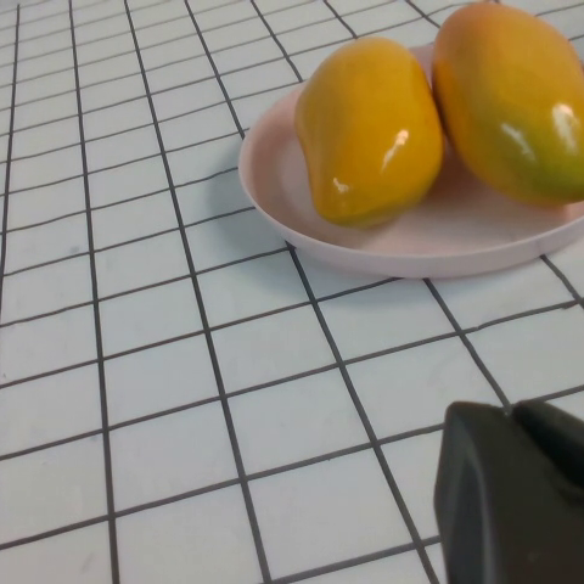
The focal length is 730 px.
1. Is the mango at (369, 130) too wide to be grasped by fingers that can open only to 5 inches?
No
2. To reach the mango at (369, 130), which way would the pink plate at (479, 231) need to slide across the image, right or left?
Left
